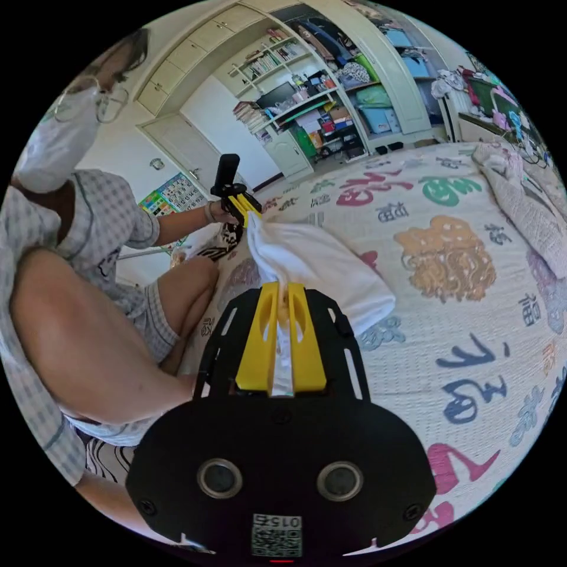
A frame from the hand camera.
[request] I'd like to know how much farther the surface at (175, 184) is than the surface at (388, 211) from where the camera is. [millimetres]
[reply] 1178
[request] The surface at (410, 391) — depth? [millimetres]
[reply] 125
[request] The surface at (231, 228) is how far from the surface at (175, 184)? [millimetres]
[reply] 1639
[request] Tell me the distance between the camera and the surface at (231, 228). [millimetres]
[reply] 588
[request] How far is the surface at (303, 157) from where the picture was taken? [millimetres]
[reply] 1553
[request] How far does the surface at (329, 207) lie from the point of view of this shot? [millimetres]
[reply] 390
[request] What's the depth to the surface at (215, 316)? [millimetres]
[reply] 425
